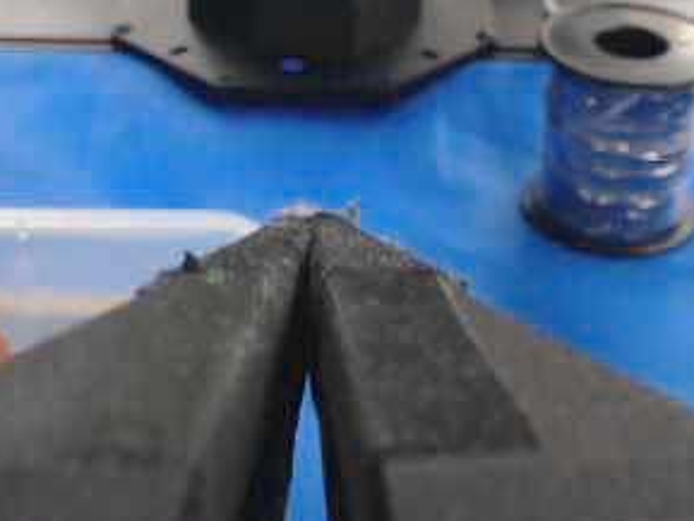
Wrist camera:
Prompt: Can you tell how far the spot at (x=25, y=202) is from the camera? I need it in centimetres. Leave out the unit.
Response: 66.3

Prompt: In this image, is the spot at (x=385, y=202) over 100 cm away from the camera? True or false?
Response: False

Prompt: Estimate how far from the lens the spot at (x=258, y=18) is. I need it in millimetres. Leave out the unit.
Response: 733

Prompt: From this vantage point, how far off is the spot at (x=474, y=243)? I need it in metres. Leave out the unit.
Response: 0.637

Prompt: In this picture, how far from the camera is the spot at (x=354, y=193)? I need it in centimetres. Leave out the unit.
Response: 66.5

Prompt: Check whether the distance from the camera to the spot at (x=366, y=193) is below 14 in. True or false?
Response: False

